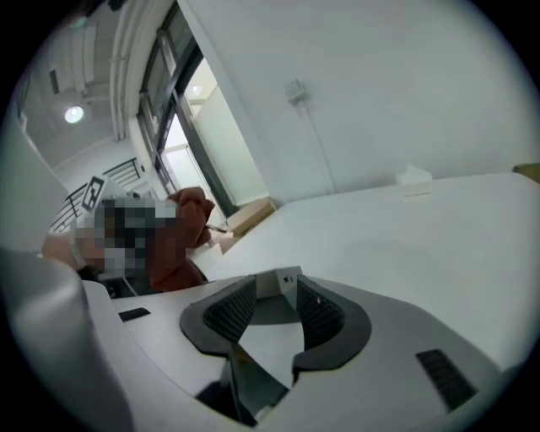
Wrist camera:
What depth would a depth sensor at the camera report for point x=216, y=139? 1210 mm
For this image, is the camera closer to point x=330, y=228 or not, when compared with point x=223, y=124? yes
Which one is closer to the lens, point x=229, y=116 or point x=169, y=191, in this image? point x=229, y=116
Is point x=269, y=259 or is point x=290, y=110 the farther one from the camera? point x=290, y=110
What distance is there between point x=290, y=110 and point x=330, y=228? 549 mm
